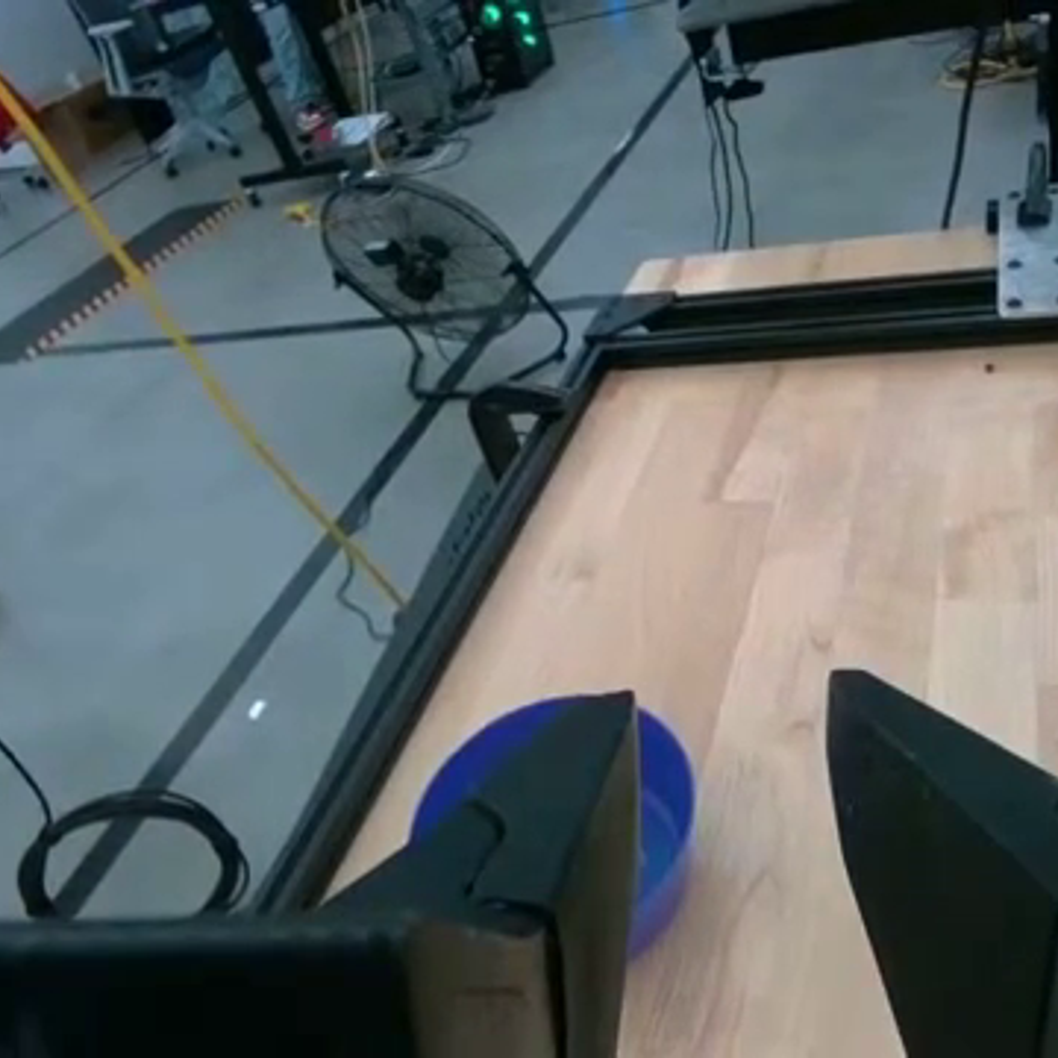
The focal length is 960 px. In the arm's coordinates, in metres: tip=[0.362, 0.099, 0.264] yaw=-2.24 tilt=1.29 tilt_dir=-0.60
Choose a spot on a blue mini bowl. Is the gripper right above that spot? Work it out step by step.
Blue mini bowl: at (668, 797)
Going straight down, the gripper lands: below the image
Gap right in the image ~ -0.055 m
Gap up in the image ~ 0.185 m
Image right, in the arm's axes = (cos(yaw), sin(yaw)) = (cos(-2.24), sin(-2.24)) = (-0.620, -0.784)
Image up, in the arm's axes = (-sin(yaw), cos(yaw)) = (0.784, -0.620)
Move = gap right * image right + gap up * image up = -0.055 * (-0.620, -0.784) + 0.185 * (0.784, -0.620) = (0.179, -0.072) m
Goal = tip + move = (0.362, 0.099) + (0.179, -0.072) = (0.541, 0.027) m
Distance to move = sqrt(0.179**2 + (-0.072)**2) = 0.193 m
Lined up (within 0.02 m)? 0.193 >= 0.02, so no
